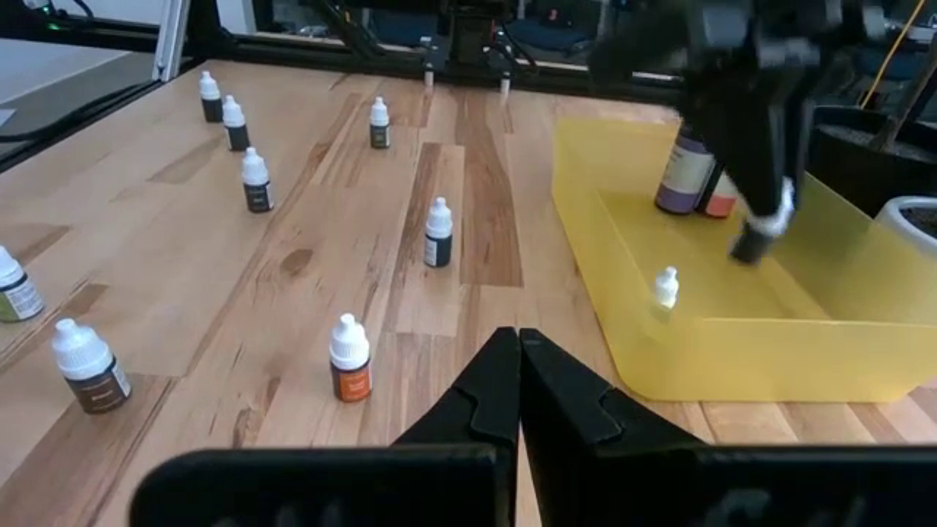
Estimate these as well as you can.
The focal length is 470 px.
| depth reading for the yellow tray (m) | 0.225 |
| true width of the orange-filled bottle at (349, 349) (m) | 0.018 |
| distance from camera to the purple bottle at (691, 161) (m) | 0.402 |
| depth at the orange-filled bottle at (349, 349) (m) | 0.223 |
